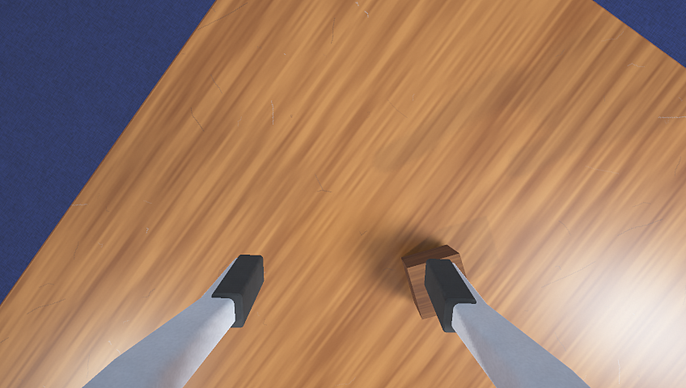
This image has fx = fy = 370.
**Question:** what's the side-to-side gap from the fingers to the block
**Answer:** Right: 4 centimeters

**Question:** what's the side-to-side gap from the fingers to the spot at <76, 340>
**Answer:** Left: 16 centimeters

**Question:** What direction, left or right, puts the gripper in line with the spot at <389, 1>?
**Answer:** Right

